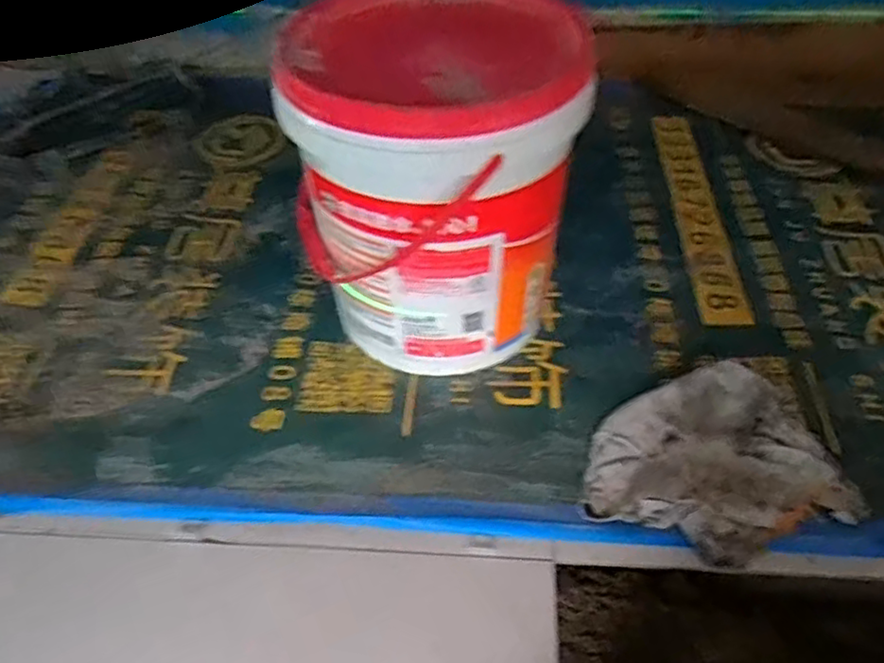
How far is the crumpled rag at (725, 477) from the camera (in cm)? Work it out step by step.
Edge pixels: (581, 501), (866, 501)
Real size ~ 31.4 cm
Apparent size = 866 - 581 = 285 px
Focal length ~ 650 px
Distance = focal length * real size / apparent size = 650 * 31.4 / 285 = 71.6 cm
